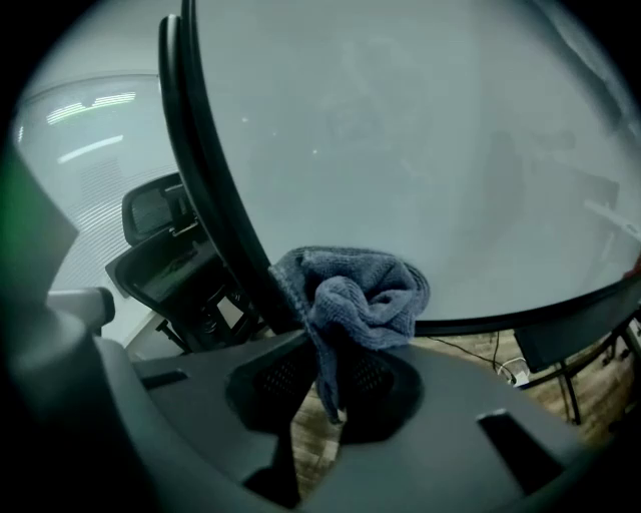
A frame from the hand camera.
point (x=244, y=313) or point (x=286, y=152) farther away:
Point (x=244, y=313)
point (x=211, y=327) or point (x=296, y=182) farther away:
Point (x=211, y=327)
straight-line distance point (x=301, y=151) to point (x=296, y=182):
0.7 in
